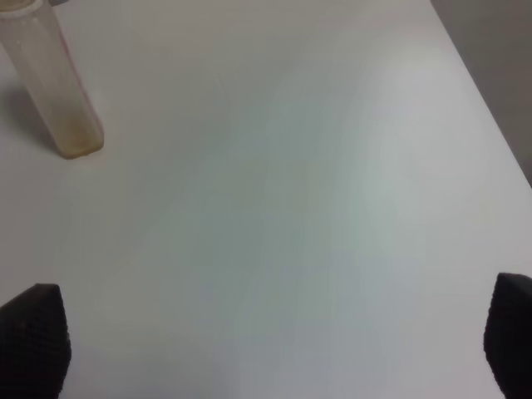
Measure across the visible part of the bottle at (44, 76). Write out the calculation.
Real size ≈ 3.8 cm
Edges: (25, 85), (72, 65)
Size in pixels = √((72 - 25)² + (85 - 65)²) = 51 px
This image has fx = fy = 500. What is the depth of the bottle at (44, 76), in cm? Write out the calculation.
Distance = focal length × real size / size in pixels = 500 × 3.8 / 51 = 37.3 cm
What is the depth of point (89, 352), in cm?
34.4
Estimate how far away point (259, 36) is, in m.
0.57
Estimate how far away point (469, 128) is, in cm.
48.0
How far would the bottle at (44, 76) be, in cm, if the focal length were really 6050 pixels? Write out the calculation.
Distance = focal length × real size / size in pixels = 6050 × 3.8 / 51 = 450.8 cm
